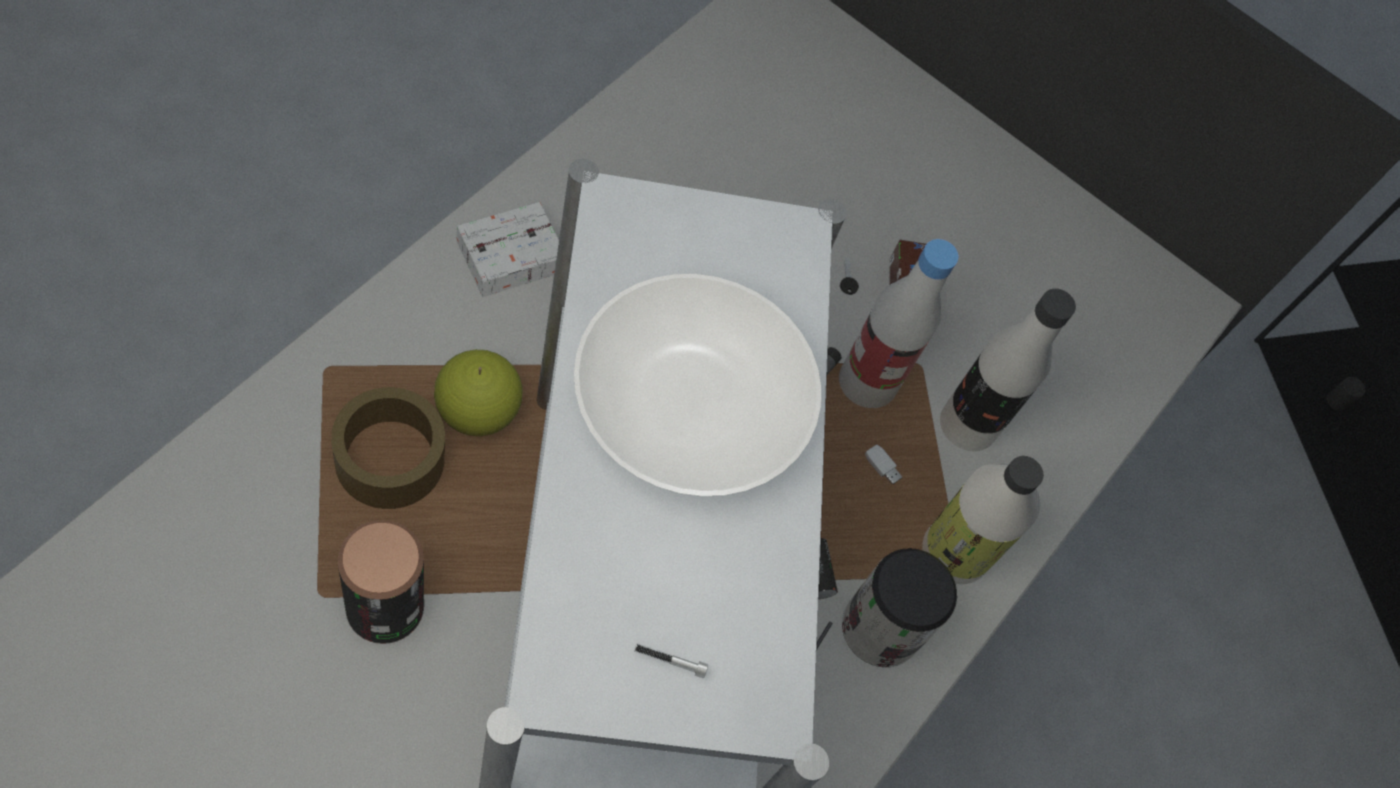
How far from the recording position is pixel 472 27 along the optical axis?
7.851 ft

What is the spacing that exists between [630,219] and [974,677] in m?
1.20

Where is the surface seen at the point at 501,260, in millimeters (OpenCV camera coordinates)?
(-191, -128, 1373)

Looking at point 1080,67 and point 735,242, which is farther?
point 1080,67

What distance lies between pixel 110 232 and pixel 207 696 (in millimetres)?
1151

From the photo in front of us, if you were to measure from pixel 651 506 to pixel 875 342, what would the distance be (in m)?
0.45

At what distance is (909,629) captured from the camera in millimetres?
1183

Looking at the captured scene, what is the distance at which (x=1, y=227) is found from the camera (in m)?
2.08

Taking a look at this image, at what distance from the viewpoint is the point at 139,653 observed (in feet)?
3.86

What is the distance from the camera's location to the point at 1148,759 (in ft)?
6.54

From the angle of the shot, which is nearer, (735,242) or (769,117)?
(735,242)

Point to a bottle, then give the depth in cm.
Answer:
(1005, 375), 127.2 cm

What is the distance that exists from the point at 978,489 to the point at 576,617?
0.47 meters

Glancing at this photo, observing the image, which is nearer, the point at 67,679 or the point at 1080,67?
the point at 67,679

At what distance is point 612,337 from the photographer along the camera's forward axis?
94.6cm

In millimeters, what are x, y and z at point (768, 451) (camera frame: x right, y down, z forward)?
(45, 37, 931)

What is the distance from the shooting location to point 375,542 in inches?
44.30

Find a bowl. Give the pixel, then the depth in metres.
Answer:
[697, 384], 0.958 metres

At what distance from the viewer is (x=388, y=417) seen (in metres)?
1.30
